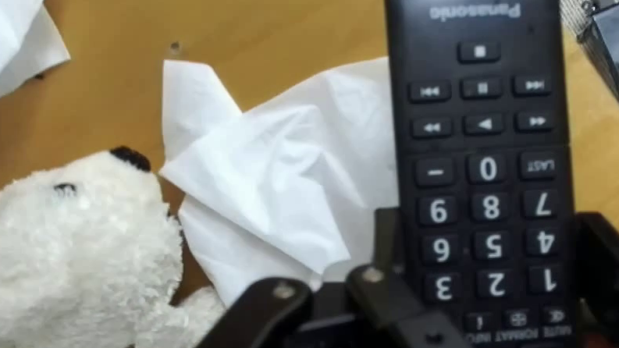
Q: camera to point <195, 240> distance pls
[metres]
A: Maybe 0.246 metres.
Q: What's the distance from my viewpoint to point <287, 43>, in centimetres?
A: About 24.8 centimetres.
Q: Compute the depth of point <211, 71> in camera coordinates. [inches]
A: Depth: 10.0 inches.
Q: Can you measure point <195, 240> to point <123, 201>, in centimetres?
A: Around 4.2 centimetres.
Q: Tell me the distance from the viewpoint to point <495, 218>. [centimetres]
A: Somewhere near 14.9 centimetres.
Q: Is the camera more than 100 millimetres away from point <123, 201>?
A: Yes
